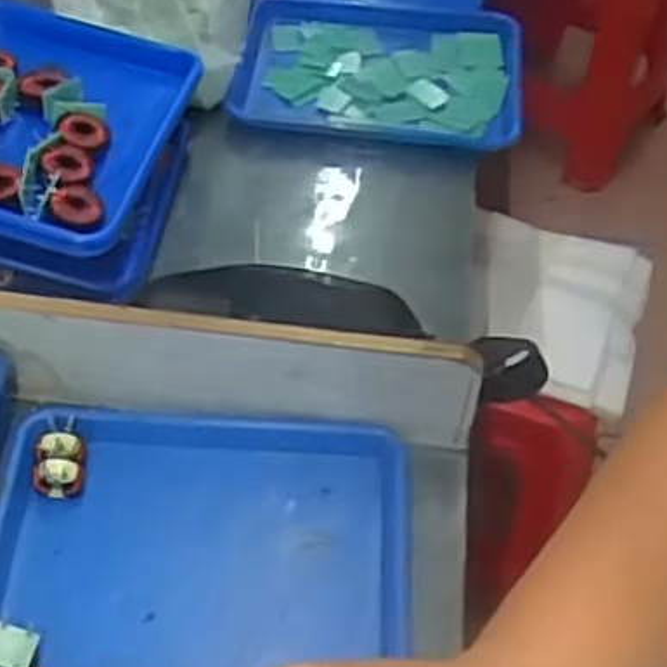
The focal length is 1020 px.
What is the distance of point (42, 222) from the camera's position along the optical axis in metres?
0.878

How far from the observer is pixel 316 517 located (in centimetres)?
85.8

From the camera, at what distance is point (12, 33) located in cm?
106.0

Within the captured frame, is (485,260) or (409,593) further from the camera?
(485,260)

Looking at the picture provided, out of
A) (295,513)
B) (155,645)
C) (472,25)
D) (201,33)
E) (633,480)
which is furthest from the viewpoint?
(472,25)

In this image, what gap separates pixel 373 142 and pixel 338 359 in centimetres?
41.9

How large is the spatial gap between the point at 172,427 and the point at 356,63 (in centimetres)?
60.1

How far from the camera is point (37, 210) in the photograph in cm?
87.7

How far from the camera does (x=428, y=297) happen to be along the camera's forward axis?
107.9 cm

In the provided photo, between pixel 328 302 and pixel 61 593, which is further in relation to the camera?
pixel 328 302

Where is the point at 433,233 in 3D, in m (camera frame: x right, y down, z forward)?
(0.104, -0.106, 1.082)

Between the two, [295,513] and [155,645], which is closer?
[155,645]

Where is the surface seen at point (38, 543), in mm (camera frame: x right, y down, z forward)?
(-236, 167, 804)

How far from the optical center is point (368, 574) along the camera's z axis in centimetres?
82.9

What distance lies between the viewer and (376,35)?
4.280 ft

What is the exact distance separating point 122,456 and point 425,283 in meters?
0.379

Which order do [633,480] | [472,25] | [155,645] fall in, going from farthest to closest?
[472,25] > [155,645] > [633,480]

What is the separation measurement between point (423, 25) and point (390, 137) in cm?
23.3

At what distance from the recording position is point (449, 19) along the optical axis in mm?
1337

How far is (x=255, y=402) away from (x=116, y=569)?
18.5 cm

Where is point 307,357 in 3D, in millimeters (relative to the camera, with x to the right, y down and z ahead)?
(-22, 20, 836)

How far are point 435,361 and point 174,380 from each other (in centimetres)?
22.8

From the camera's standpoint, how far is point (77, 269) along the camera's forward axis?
0.923 m
